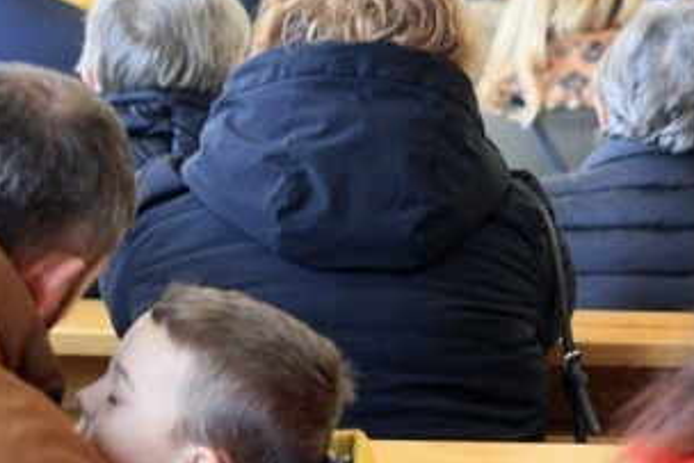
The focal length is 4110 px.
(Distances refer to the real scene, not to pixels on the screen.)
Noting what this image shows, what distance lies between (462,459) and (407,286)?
26.5 inches

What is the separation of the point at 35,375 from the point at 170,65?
8.82 ft

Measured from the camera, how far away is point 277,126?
15.9ft

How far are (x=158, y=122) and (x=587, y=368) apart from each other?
867 mm

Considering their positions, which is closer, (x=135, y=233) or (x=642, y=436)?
(x=642, y=436)

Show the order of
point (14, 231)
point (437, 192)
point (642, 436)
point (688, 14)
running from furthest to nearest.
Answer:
point (688, 14) > point (437, 192) > point (14, 231) > point (642, 436)

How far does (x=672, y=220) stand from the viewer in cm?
591

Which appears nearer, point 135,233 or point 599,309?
point 135,233

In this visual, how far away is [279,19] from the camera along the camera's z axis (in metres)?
5.43

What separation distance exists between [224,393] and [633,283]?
251cm

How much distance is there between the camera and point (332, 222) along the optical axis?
4791 mm

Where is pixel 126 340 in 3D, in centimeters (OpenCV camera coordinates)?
(-19, 10, 360)

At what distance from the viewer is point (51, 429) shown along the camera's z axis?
325 cm

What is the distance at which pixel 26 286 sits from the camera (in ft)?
11.4

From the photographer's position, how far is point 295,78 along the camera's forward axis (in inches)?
193

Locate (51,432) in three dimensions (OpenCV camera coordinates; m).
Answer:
(-0.23, 0.16, 3.24)

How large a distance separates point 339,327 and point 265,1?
925 mm

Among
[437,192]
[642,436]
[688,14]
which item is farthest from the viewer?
[688,14]

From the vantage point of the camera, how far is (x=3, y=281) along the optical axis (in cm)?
337

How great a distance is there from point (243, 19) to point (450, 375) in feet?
4.86

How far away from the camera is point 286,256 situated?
4.84 m

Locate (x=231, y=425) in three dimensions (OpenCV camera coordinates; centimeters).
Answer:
(-10, 17, 350)
